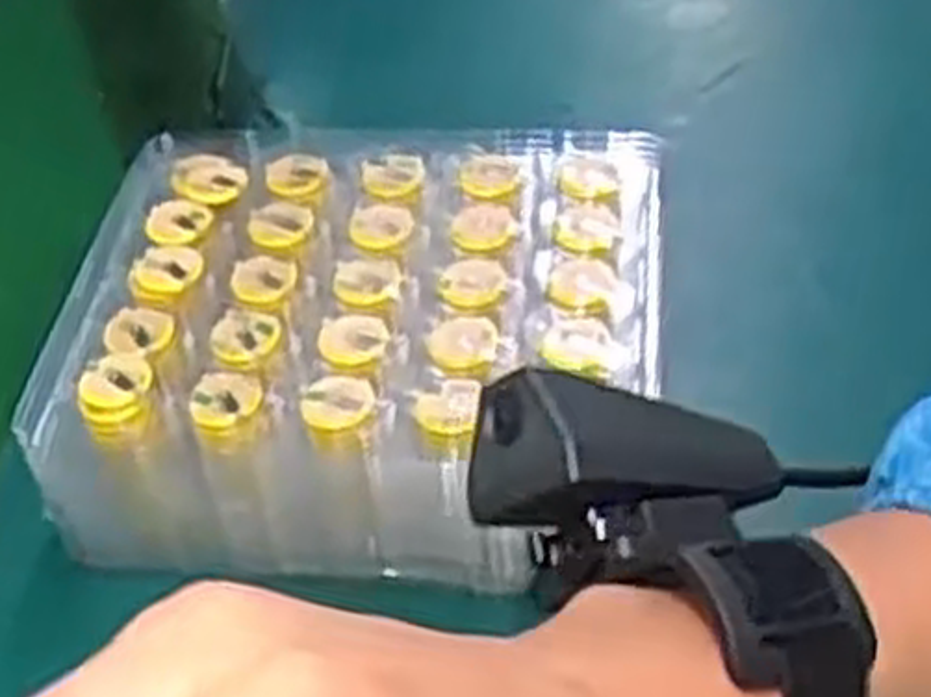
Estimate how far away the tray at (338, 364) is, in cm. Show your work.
Edges: (26, 380), (662, 380)
Actual span ~ 19.2 cm
Apparent span = 662 - 26 = 636 px
Focal length ~ 1450 px
Depth = focal length * actual span / apparent span = 1450 * 19.2 / 636 = 43.8 cm
